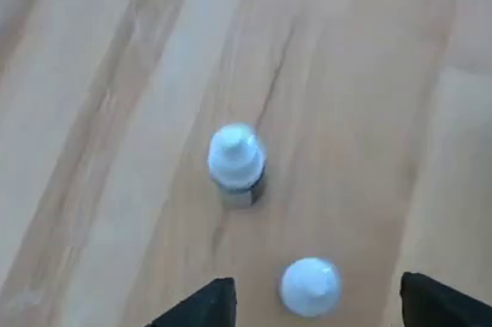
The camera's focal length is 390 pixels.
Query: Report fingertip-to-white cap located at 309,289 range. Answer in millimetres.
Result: 2 millimetres
